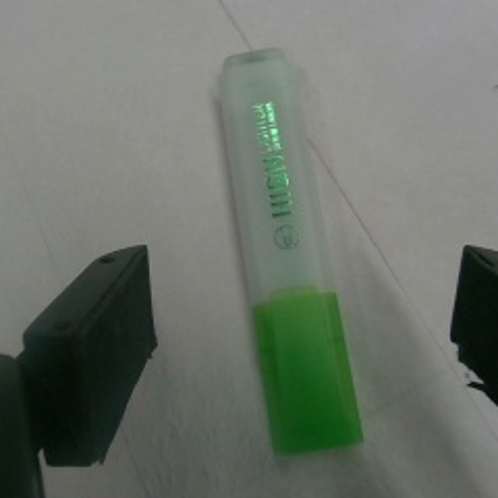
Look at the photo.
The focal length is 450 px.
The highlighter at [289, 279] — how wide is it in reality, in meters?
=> 0.023 m
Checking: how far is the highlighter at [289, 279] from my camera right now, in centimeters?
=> 12.2 cm
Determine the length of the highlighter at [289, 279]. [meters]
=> 0.115 m
